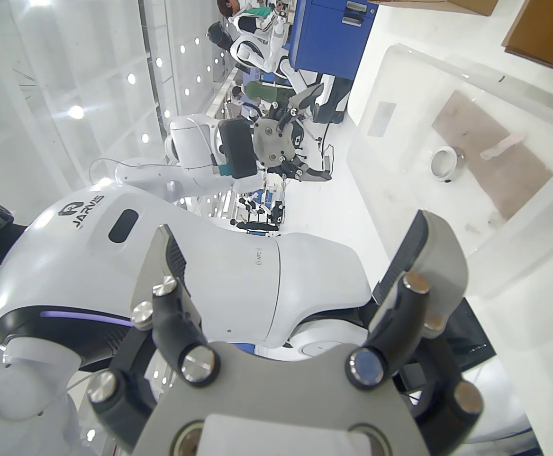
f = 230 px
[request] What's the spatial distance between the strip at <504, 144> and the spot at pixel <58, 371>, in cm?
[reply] ~61.6cm
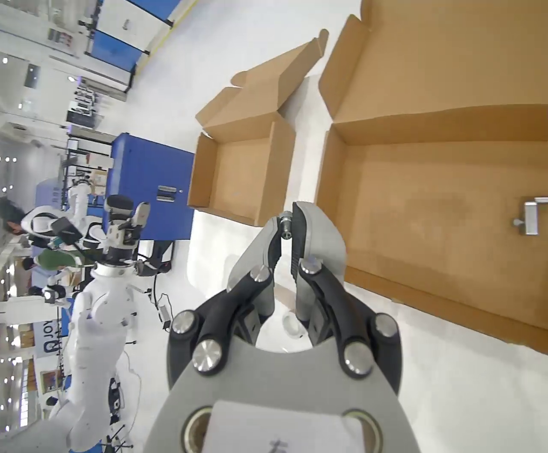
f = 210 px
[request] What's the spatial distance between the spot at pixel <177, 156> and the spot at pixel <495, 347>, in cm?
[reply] ~161.4cm
